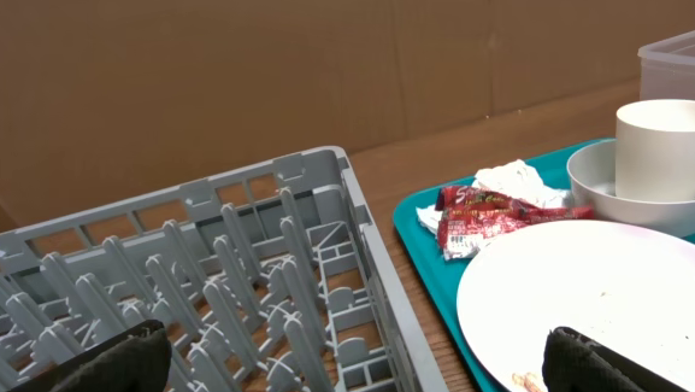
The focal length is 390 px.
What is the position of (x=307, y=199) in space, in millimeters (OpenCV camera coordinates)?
(-41, 4, 408)

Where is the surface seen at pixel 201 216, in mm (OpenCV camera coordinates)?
(-147, 21, 399)

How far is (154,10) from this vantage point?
49.8 centimetres

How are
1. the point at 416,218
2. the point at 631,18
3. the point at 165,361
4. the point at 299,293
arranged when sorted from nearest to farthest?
the point at 165,361 → the point at 299,293 → the point at 416,218 → the point at 631,18

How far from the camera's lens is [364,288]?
0.340 meters

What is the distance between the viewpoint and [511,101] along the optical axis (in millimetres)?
627

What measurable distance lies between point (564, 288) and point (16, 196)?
722mm

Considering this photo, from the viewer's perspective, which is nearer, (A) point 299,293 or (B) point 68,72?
(A) point 299,293

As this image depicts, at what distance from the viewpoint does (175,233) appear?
370mm

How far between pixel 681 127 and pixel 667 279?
137 mm

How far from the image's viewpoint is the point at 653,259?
0.937 feet

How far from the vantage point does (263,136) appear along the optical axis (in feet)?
1.952

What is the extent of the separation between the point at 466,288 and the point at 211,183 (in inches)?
10.08

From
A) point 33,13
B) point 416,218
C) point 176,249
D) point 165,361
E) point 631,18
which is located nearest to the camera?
point 165,361

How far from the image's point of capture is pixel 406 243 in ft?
1.196

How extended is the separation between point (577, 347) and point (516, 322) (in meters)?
0.209

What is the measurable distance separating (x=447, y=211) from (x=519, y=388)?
0.164 meters

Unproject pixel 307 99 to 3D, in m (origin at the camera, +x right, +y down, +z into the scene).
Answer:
(-0.058, -0.141, 0.577)

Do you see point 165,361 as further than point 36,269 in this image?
No

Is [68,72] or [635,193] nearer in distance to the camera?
[635,193]

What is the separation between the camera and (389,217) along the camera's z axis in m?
0.441

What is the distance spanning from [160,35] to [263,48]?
12.9cm

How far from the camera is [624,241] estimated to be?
0.988 ft
